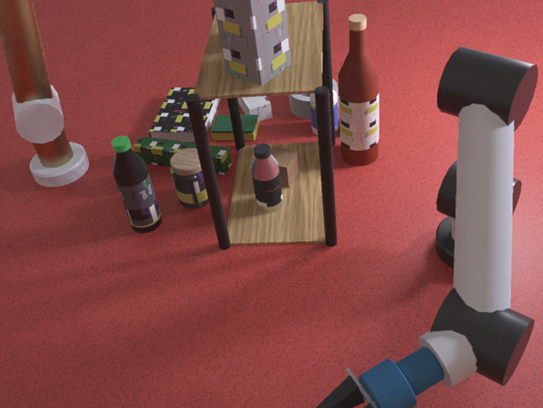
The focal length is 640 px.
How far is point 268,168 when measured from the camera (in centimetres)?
114.8

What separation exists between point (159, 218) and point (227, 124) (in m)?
0.297

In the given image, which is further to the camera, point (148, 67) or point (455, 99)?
point (148, 67)

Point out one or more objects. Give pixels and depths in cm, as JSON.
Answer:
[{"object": "jar", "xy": [188, 178], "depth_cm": 119.4}]

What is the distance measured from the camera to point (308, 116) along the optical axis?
4.683 feet

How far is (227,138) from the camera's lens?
55.10 inches

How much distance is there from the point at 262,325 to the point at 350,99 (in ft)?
1.477

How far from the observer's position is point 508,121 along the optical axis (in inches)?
32.24

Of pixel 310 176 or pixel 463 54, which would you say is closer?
pixel 463 54

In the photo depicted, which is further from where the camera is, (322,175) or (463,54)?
(322,175)

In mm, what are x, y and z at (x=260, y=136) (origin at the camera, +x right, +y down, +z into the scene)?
(-25, -147, 1404)

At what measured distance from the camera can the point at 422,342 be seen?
0.818 meters

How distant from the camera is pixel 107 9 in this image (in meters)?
1.971

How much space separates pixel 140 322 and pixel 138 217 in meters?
0.216

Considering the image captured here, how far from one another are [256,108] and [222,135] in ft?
0.327

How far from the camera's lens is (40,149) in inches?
51.51

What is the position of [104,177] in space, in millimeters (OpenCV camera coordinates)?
(-351, -56, 1355)

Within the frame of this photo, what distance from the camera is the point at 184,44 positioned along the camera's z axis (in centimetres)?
175.2
